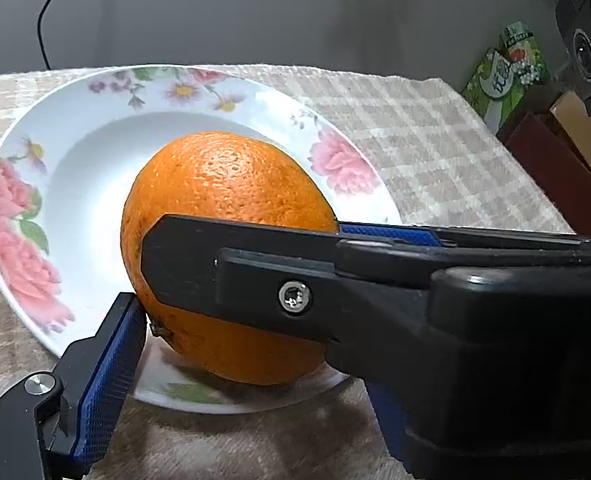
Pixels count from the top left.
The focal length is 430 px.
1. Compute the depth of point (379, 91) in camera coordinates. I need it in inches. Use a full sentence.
Point (379, 91) appears at a camera distance of 14 inches.
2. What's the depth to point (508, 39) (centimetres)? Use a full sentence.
The range from the camera to point (508, 39) is 69 centimetres.
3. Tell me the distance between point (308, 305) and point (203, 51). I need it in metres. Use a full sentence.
Measured point to point, point (308, 305) and point (203, 51) are 0.48 metres apart.
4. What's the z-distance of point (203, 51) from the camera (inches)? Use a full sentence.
Relative to the camera, point (203, 51) sits at a depth of 18 inches.
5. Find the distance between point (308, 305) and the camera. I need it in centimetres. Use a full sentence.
The camera is separated from point (308, 305) by 6 centimetres.
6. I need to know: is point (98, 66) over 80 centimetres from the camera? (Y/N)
N
